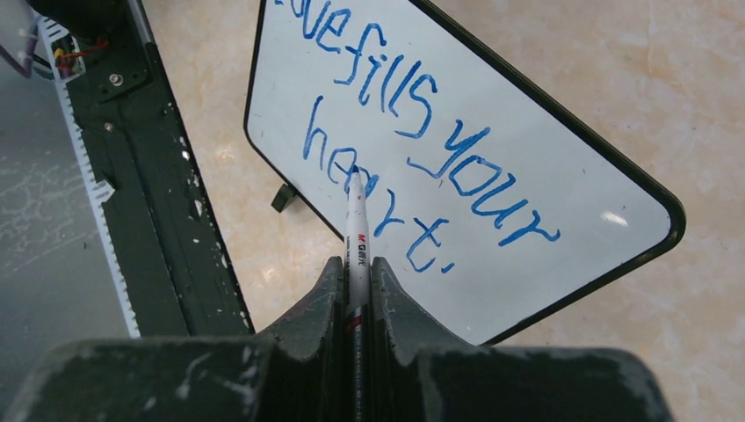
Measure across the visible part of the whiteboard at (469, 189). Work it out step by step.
Real size ~ 29.7 cm
Opposite edges: (259, 20), (594, 289)
Apparent size = sqrt((594 - 259)**2 + (289 - 20)**2) = 430 px
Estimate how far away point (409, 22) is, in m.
0.216
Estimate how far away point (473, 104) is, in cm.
21.4
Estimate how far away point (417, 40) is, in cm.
21.8
